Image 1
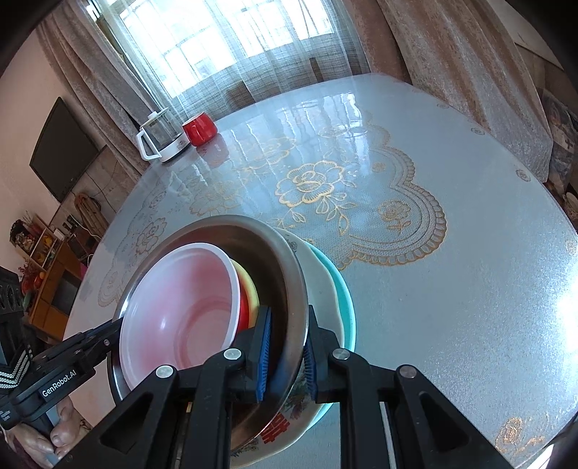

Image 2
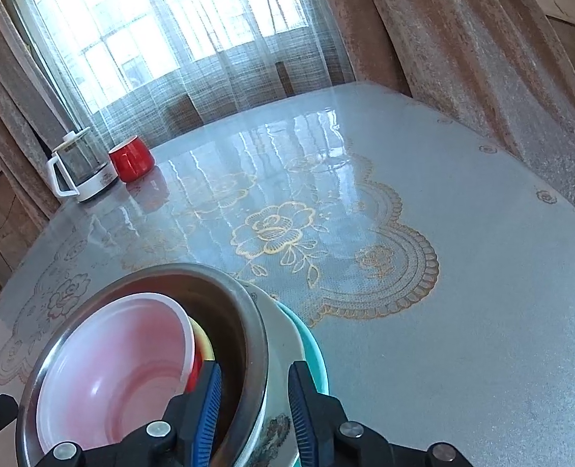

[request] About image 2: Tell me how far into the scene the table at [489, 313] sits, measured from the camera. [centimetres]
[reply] Approximately 17.9 centimetres.
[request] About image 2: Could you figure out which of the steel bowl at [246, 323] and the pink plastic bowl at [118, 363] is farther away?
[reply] Probably the pink plastic bowl.
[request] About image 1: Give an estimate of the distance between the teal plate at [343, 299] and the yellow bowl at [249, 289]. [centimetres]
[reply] Straight line: 5.8 centimetres.
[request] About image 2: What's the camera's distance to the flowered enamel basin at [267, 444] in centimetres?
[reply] About 12.0 centimetres.
